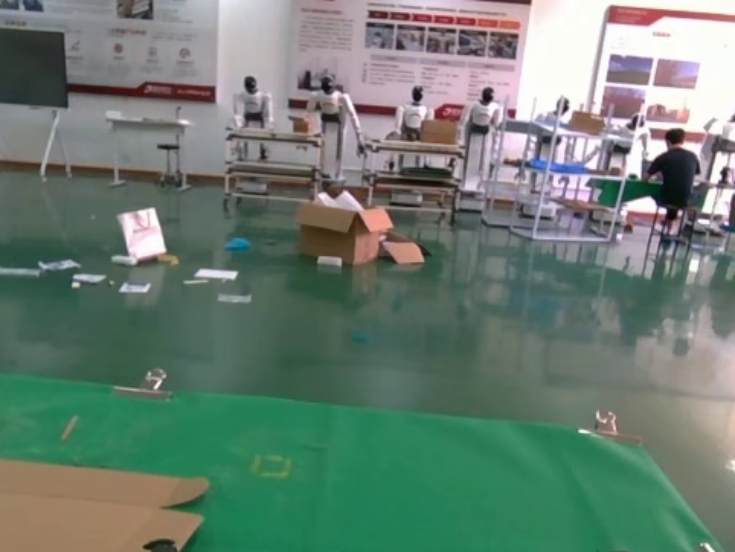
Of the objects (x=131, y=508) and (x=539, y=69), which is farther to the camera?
(x=539, y=69)

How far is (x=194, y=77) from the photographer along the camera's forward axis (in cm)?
759.8

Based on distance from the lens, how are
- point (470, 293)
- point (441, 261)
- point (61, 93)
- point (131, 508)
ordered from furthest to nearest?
point (61, 93) → point (441, 261) → point (470, 293) → point (131, 508)

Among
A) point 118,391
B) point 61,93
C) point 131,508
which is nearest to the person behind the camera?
point 131,508

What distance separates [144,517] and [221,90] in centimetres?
776.0

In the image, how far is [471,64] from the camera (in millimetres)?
7589

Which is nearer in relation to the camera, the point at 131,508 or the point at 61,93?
the point at 131,508

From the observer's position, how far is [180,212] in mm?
5846

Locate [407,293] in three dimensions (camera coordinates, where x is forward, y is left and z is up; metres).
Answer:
(3.915, -0.263, -0.118)

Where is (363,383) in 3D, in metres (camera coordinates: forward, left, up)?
(2.538, 0.016, -0.461)

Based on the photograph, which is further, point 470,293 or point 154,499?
point 470,293

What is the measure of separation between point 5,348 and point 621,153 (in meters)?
6.483

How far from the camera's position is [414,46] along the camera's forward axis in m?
7.537

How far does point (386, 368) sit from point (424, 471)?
2.105 metres

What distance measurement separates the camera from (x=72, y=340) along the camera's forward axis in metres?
2.655

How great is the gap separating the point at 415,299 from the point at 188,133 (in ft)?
16.791

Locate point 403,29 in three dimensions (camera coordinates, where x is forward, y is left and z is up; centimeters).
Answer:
(749.1, -43.8, 301.6)

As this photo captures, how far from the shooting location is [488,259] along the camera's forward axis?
16.703ft

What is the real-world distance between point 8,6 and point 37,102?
1.248 meters

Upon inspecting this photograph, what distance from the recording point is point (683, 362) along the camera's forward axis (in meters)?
3.326

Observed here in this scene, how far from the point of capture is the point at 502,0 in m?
7.404

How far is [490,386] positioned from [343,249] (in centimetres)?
199.2

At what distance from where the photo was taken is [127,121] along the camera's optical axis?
24.396ft
